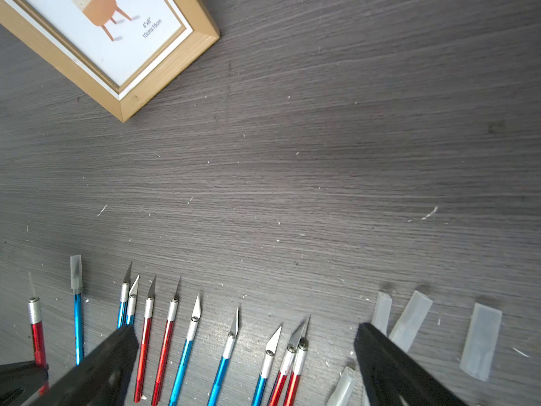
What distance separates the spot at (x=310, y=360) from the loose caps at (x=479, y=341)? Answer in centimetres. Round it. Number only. 11
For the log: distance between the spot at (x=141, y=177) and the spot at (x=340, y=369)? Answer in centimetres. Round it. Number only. 27
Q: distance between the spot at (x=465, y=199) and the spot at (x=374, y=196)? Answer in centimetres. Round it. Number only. 5
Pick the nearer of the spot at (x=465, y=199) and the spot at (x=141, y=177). spot at (x=465, y=199)
